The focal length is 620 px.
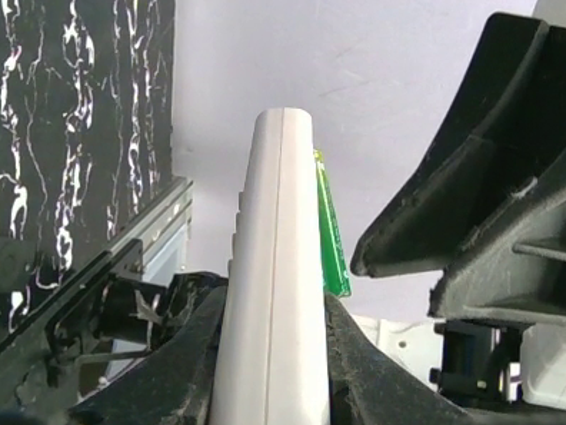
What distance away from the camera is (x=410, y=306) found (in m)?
0.87

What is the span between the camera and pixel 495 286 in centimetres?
19.4

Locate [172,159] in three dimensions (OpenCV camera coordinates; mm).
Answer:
(-155, -74, 868)

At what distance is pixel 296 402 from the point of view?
0.08 metres

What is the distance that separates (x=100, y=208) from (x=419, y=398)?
55.3cm

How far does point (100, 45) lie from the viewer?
1.788 ft

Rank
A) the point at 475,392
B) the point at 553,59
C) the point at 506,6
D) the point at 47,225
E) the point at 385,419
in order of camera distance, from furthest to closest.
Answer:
1. the point at 506,6
2. the point at 475,392
3. the point at 47,225
4. the point at 553,59
5. the point at 385,419

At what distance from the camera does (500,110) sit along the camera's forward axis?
0.23m

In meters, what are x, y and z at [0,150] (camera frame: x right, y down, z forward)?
(-0.192, -0.042, 0.421)

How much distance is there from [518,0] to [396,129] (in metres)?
0.20

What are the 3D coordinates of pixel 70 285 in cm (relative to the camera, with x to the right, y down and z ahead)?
(-19.2, 6.6, 55.8)

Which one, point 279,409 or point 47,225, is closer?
point 279,409

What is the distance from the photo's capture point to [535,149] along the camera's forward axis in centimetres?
23.3

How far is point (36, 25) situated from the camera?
1.443 ft

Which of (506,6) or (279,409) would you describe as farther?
(506,6)

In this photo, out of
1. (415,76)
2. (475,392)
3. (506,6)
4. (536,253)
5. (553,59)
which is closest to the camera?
(536,253)

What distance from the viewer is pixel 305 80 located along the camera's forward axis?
2.594 feet

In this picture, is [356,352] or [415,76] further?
[415,76]

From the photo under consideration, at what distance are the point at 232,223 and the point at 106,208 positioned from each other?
294 millimetres

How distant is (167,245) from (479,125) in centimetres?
64.5

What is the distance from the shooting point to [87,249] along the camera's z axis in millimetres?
583

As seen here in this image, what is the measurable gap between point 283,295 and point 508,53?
0.579 feet

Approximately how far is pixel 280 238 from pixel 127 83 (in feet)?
1.78
